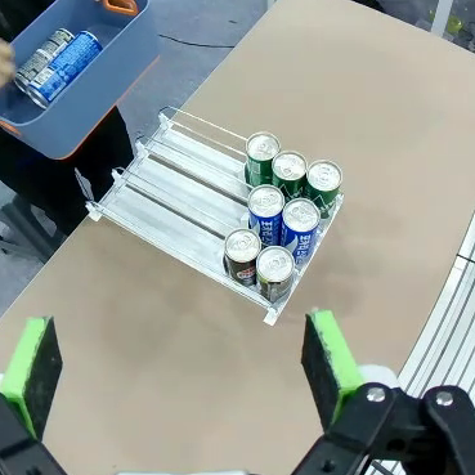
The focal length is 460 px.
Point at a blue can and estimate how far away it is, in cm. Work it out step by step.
Location: (301, 216)
Endpoints: (282, 231), (317, 233)
Apparent size = √((317 − 282)² + (233 − 231)²) = 35 px
Physical size ≈ 4.8 cm
Depth = focal length × physical size / apparent size = 460 × 4.8 / 35 = 63.1 cm
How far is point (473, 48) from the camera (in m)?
2.039
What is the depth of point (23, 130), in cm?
62.3
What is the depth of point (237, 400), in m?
0.635
